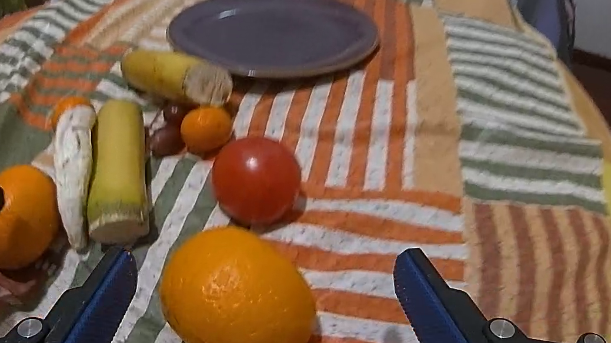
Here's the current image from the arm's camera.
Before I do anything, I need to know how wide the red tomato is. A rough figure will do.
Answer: Approx. 5 cm.
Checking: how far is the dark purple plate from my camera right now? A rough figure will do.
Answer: Approx. 33 cm.
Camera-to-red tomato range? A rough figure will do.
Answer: Approx. 18 cm.
